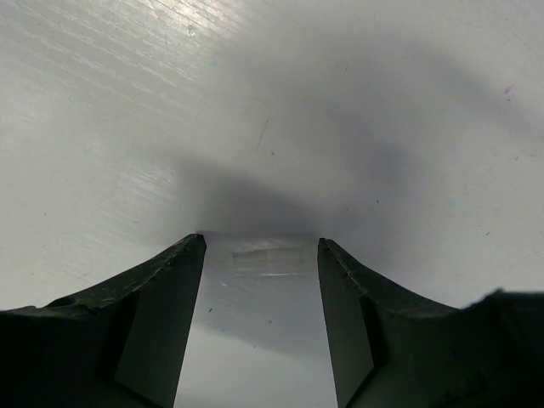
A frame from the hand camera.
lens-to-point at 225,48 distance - 12cm
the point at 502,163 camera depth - 14cm
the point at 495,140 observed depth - 14cm
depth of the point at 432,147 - 14cm
